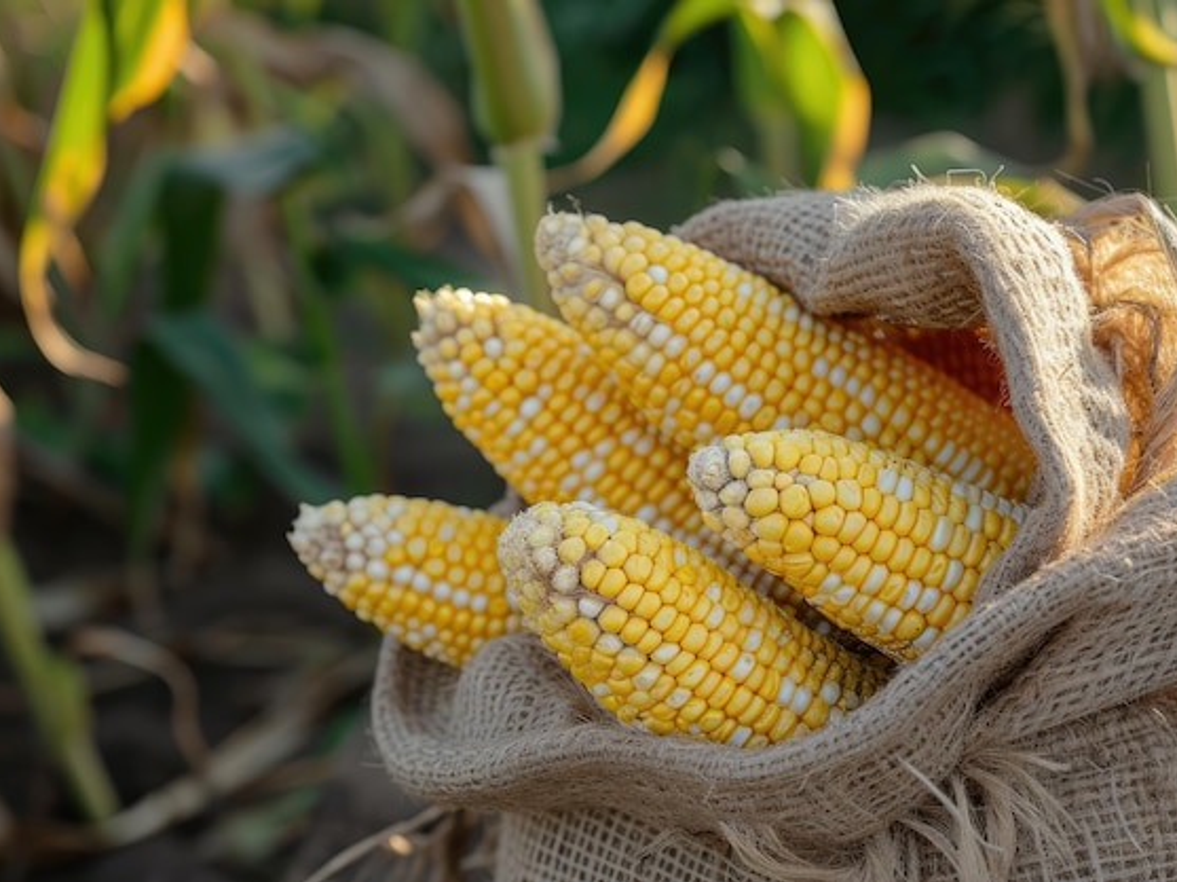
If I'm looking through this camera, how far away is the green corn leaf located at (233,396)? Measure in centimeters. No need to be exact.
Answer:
The depth is 105 cm.
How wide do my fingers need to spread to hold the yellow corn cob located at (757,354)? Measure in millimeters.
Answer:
About 50 mm.
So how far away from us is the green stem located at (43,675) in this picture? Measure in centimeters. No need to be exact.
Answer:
Roughly 106 cm.
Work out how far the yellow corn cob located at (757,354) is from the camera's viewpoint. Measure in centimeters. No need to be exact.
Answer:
Looks like 67 cm.
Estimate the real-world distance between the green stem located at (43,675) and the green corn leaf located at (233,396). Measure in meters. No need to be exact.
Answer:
0.16 m
